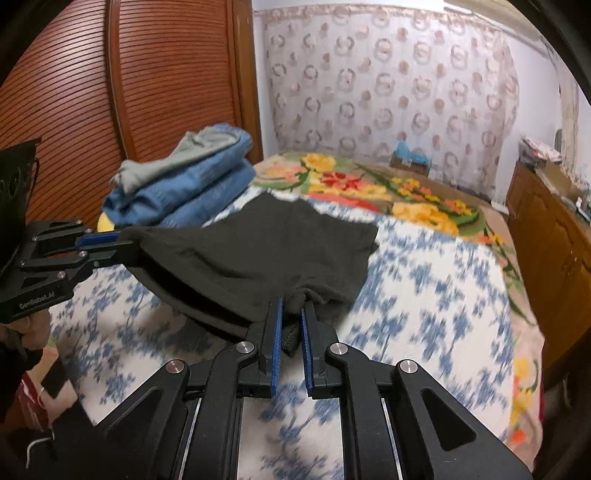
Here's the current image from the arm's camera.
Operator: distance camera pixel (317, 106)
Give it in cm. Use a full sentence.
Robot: From where the picture was taken, pixel (317, 106) is about 179.9cm away.
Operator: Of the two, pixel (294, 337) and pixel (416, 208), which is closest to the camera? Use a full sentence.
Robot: Weighing pixel (294, 337) against pixel (416, 208) for camera distance, the nearer is pixel (294, 337).
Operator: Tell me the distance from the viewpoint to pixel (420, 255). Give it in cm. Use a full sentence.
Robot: Pixel (420, 255) is at a depth of 28.5cm.
